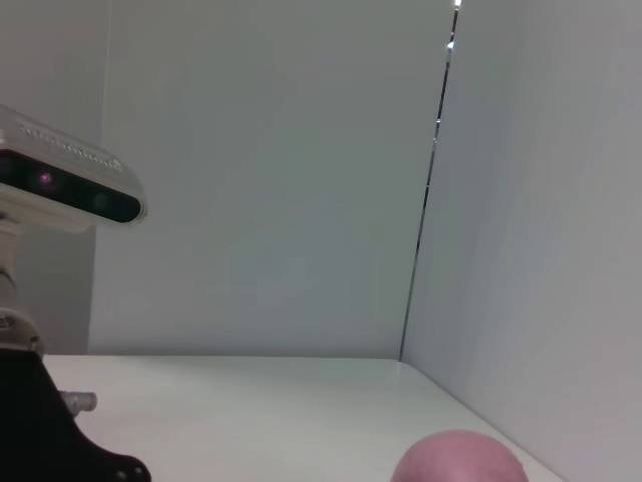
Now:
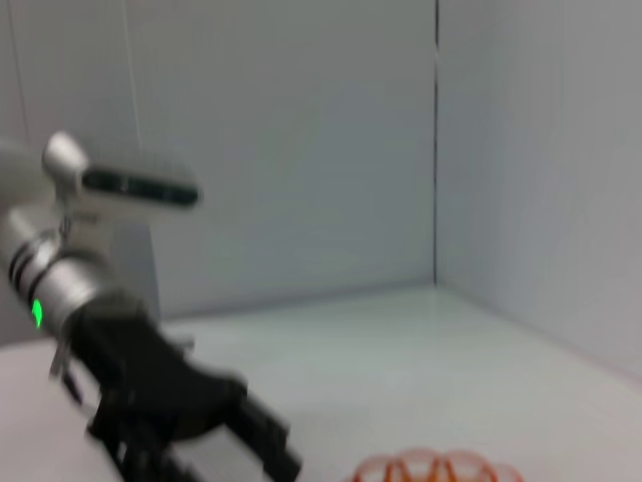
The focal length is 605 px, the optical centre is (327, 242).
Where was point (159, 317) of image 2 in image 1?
[83, 349]
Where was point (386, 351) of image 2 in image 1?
[338, 437]
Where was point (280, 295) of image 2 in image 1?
[227, 346]
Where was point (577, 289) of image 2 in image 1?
[564, 401]
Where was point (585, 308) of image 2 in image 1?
[570, 425]
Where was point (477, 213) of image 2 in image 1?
[460, 293]
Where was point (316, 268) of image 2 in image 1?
[273, 323]
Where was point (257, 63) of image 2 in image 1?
[250, 89]
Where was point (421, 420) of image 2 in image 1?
out of view
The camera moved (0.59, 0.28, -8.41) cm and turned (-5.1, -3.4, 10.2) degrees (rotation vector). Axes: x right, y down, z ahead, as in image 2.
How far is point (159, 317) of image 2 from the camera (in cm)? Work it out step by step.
In image 1: (83, 349)
Lens distortion: small
Without the rotation = (83, 349) rotated by (5.1, 3.4, -10.2) degrees = (144, 330)
Parallax in x = 144 - 159 = -15 px
Pixels from centre = 144 - 327 = -183 px
Depth = (focal length × move right - pixels from centre × move ahead) / parallax = (605 × 0.59 - (-183) × (-8.41)) / (-15) = (356.95 - 1539.03) / (-15) = -1182.08 / (-15) = 78.8 cm
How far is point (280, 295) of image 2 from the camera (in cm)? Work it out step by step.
In image 1: (227, 346)
Lens distortion: small
Without the rotation = (227, 346) rotated by (5.1, 3.4, -10.2) degrees = (279, 304)
Parallax in y = 304 - 295 = 9 px, too small to triangulate
Estimated depth ≈ 85.0 cm
